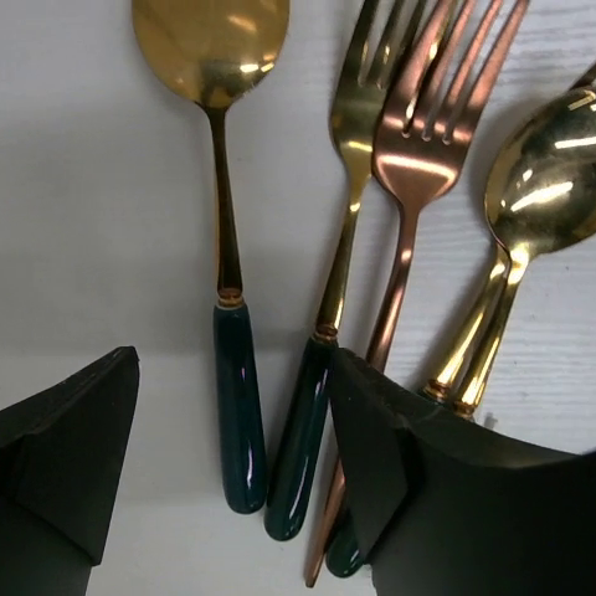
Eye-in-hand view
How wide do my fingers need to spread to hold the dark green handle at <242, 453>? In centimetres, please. 1.4
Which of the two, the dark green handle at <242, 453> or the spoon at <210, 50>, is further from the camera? dark green handle
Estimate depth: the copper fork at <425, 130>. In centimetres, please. 13.3
